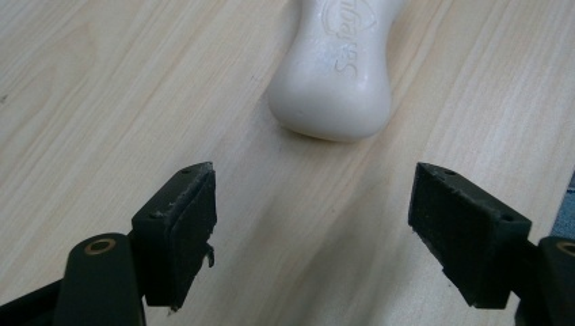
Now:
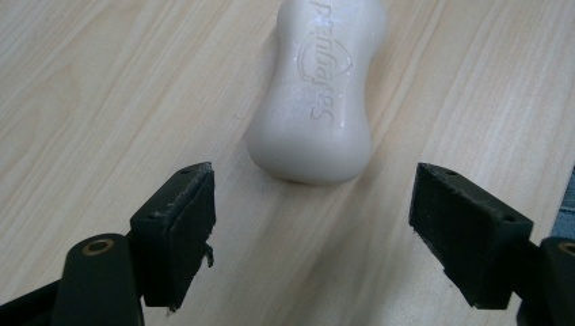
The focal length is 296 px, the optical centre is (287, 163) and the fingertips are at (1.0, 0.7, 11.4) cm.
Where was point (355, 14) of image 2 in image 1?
out of view
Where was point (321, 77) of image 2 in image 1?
[345, 32]
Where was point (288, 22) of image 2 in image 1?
out of view
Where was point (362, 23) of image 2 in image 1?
out of view
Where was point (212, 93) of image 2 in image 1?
[230, 54]
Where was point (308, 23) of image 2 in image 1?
out of view
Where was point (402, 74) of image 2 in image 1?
[419, 42]
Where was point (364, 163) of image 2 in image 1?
[384, 119]
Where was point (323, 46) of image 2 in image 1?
[347, 3]
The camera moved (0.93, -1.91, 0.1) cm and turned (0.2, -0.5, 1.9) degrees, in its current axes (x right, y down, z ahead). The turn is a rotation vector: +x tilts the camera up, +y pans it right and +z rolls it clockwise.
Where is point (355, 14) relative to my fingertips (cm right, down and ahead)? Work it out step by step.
Match in image 1: out of view, so can't triangulate
Estimated depth: about 12.5 cm
Right of the camera = (x - centre x) * depth / focal length = (355 - 287) * 12.5 / 296 = 2.9 cm
Down from the camera = (y - centre y) * depth / focal length = (14 - 163) * 12.5 / 296 = -6.3 cm
Offset = (right, down, depth) - fingertips = (2.9, -6.3, 12.5) - (1.0, 0.7, 11.4) = (1.9, -7.0, 1.1) cm
Between the fingers? no
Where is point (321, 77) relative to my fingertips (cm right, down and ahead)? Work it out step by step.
Match in image 1: (345, 32)
Lens distortion: small
Corrected for the turn = (345, 32) rotated by (-0.2, 0.5, -1.9) degrees = (343, 31)
Parallax in y = 31 - 77 = -46 px
Pixels from centre = 31 - 163 = -132 px
Depth = (focal length * move down - pixels from centre * move ahead) / parallax = (296 * (-1.91) - (-132) * 0.1) / (-46) = (-565.36 - (-13.2)) / (-46) = -552.16 / (-46) = 12.0 cm
Right of the camera = (x - centre x) * depth / focal length = (321 - 287) * 12.0 / 296 = 1.4 cm
Down from the camera = (y - centre y) * depth / focal length = (77 - 163) * 12.0 / 296 = -3.5 cm
Offset = (right, down, depth) - fingertips = (1.4, -3.5, 12.0) - (1.0, 0.7, 11.4) = (0.4, -4.2, 0.6) cm
Between the fingers? no
